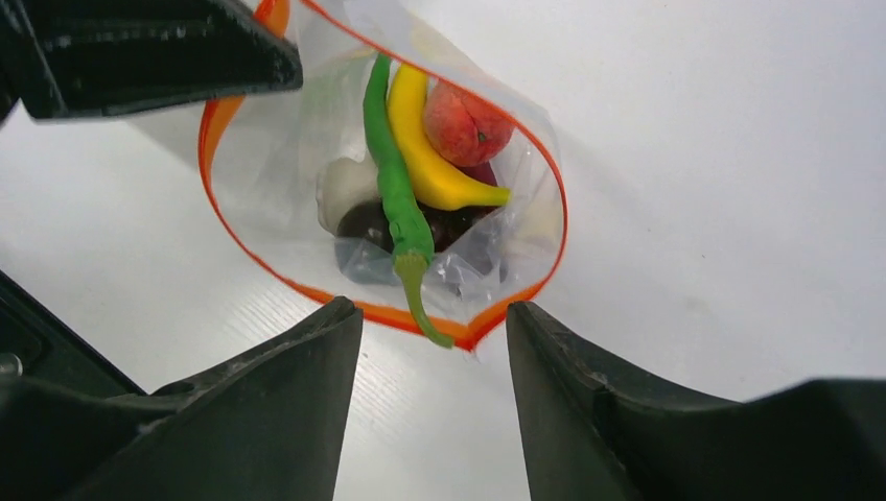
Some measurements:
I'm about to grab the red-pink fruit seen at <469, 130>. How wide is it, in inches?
I'd put it at 2.4 inches.

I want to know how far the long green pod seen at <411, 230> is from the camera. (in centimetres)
Somewhere near 24.9 centimetres.

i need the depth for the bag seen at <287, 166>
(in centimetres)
Around 40.7 centimetres.

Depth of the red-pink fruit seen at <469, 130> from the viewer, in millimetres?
The camera is 302 millimetres from the red-pink fruit seen at <469, 130>.

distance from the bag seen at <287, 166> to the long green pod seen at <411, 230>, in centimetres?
Roughly 21.0 centimetres in a straight line.

